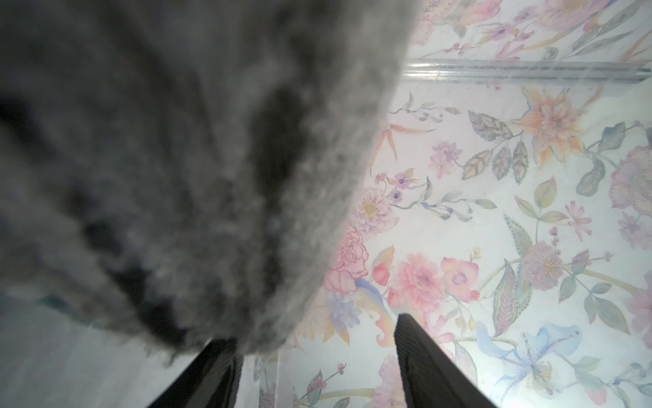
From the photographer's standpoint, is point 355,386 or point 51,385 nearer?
point 51,385

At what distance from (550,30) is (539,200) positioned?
0.348 metres

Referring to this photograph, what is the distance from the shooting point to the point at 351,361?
477mm

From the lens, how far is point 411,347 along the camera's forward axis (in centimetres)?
8.0

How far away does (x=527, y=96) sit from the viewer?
590 mm

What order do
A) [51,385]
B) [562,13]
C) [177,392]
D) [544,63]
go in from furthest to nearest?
[544,63] → [562,13] → [51,385] → [177,392]

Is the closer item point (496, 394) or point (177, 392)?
point (177, 392)

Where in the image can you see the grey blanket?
(177, 177)

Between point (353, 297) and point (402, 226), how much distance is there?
186mm

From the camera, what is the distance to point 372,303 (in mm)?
497

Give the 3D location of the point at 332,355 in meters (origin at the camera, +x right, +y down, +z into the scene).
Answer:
(0.019, 0.306, 0.477)

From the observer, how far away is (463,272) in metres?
0.514

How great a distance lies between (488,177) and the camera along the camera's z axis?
0.552 m

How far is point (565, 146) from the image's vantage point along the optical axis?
0.570 meters

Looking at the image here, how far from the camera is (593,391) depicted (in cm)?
48.2

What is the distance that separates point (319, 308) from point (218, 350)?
455mm

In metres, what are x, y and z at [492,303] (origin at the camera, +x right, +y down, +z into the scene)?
(0.375, 0.216, 0.505)

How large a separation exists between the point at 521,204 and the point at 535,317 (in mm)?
236
